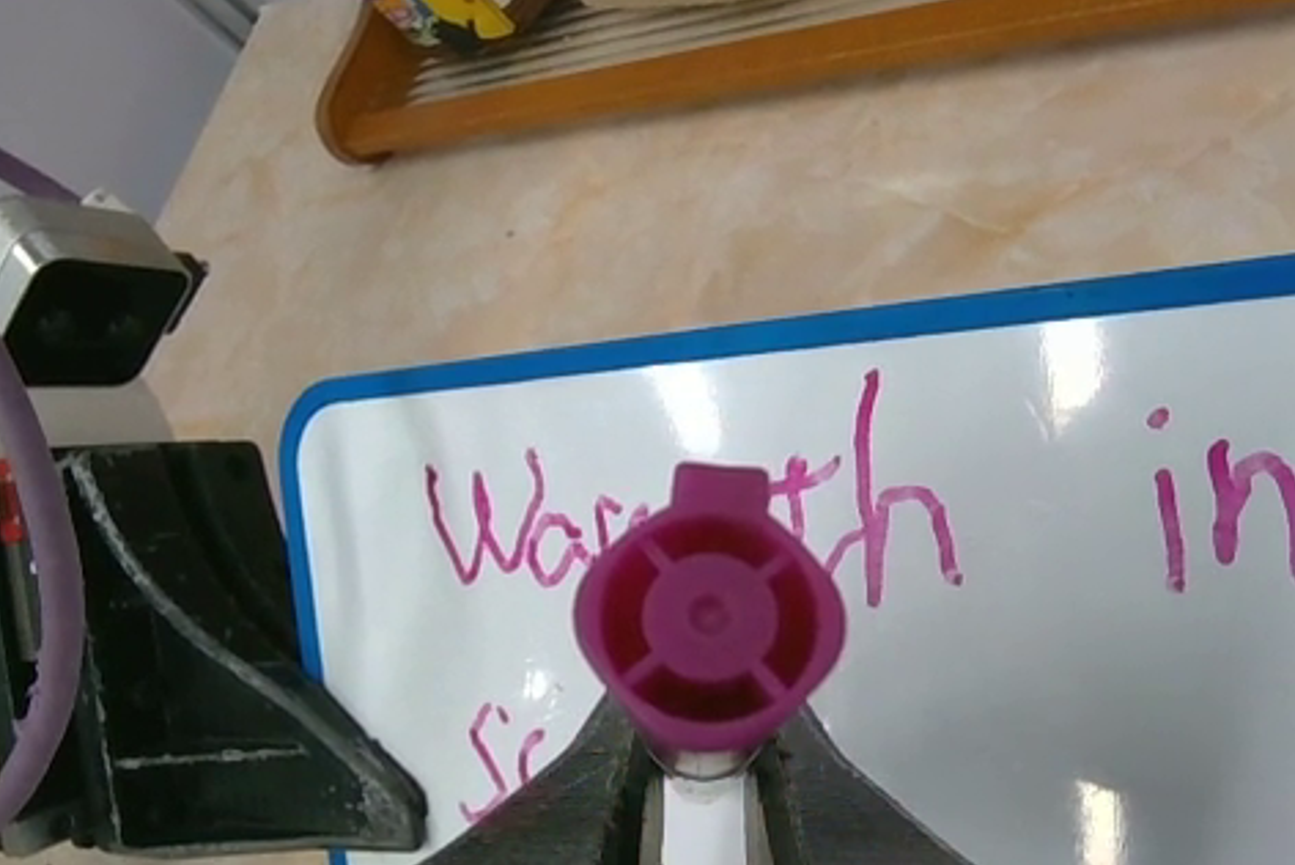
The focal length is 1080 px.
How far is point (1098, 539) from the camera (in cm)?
16.6
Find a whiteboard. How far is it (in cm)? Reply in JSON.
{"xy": [1225, 558], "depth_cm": 15.7}
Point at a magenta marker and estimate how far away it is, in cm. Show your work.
Pixel: (706, 610)
Edges: (626, 535), (803, 703)
Apparent size = sqrt((803 - 626)**2 + (703 - 535)**2) = 244 px
True size ~ 1.8 cm
Distance = focal length * true size / apparent size = 1080 * 1.8 / 244 = 8.0 cm
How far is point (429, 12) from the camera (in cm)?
50.5
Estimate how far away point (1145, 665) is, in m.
0.163
